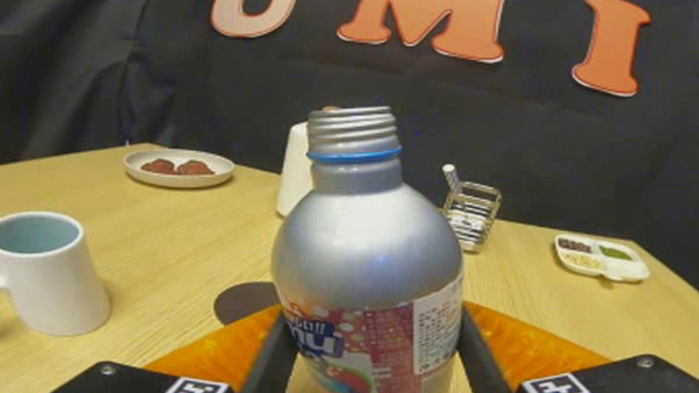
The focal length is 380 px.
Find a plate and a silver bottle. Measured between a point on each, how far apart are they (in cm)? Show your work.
Plate: at (179, 168), depth ≈ 64.2 cm
Silver bottle: at (368, 278), depth ≈ 10.0 cm
Offset across the image ≈ 34.6 cm
Depth offset = 64.2 - 10.0 = 54.2 cm
Straight-line distance = sqrt(offset across the image^2 + depth offset^2) = sqrt(34.6^2 + 54.2^2) = 64.3 cm
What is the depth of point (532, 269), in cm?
50.0
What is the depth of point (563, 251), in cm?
54.4
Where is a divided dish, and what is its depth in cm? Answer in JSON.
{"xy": [602, 257], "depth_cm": 53.8}
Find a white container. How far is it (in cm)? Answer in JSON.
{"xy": [294, 170], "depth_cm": 53.5}
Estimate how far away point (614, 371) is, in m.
0.07
